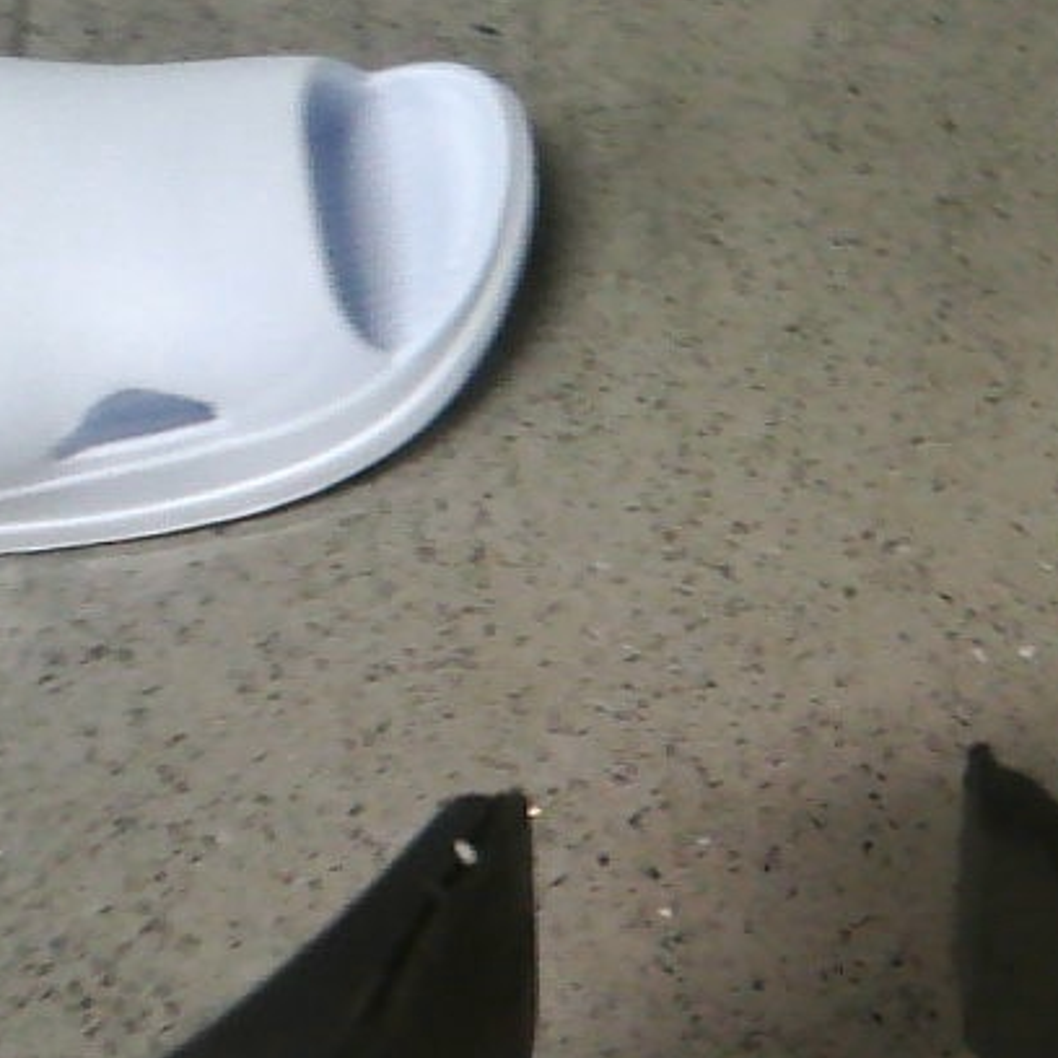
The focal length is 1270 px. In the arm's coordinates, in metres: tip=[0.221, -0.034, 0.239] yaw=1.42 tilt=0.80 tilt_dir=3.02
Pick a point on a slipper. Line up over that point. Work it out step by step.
Slipper: pixel (195, 286)
Going straight down, the gripper lands at: (774, 1012)
Offset right in the picture ≈ -0.108 m
Offset up in the picture ≈ 0.133 m
Picture right, in the arm's axes = (cos(yaw), sin(yaw)) = (cos(1.42), sin(1.42)) = (0.150, 0.989)
Picture up, in the arm's axes = (-sin(yaw), cos(yaw)) = (-0.989, 0.150)
Move = offset right · picture right + offset up · picture up = -0.108 · (0.150, 0.989) + 0.133 · (-0.989, 0.150) = (-0.148, -0.087) m
New position = tip + move = (0.221, -0.034) + (-0.148, -0.087) = (0.073, -0.121) m
Length of the move = √((-0.148)² + (-0.087)²) = 0.172 m
Lined up already (within 0.02 m)? 0.172 ≥ 0.02, so no
